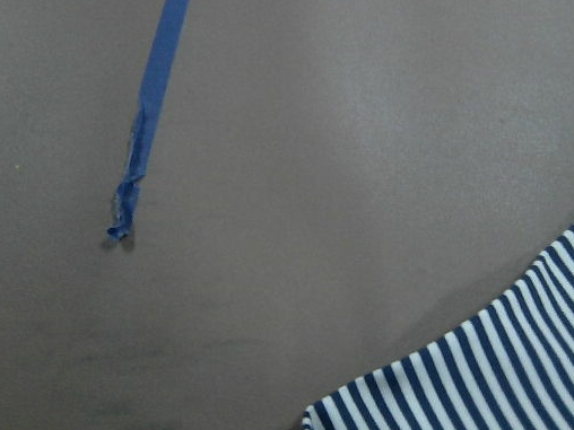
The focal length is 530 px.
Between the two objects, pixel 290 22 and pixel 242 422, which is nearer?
pixel 242 422

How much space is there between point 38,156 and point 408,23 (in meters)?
0.16

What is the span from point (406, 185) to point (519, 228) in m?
0.04

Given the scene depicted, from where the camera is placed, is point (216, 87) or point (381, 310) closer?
point (381, 310)

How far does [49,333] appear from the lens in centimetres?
17.0

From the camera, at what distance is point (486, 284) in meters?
0.18

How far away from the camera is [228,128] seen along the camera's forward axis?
0.656 feet

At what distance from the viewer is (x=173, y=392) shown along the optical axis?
6.52 inches

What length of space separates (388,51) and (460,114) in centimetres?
4.0

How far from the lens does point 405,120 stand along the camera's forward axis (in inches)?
8.06

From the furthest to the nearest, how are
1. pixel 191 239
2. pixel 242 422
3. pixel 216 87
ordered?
pixel 216 87, pixel 191 239, pixel 242 422

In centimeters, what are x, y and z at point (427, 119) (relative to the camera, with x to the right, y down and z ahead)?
(5.5, -3.8, 20.5)

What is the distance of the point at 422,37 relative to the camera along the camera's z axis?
220 millimetres

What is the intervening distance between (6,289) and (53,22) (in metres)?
0.11

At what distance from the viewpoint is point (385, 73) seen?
21.2 cm

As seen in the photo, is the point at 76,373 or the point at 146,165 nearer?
the point at 76,373

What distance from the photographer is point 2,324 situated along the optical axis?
17.0 centimetres

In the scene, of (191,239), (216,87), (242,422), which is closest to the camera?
(242,422)

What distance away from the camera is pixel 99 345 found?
0.17 meters

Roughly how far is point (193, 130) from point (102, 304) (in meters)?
0.07

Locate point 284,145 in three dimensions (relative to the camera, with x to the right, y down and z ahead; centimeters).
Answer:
(-0.1, -2.7, 19.8)

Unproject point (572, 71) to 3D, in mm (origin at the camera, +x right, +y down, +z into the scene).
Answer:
(119, -60, 217)

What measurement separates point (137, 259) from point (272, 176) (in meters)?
0.06
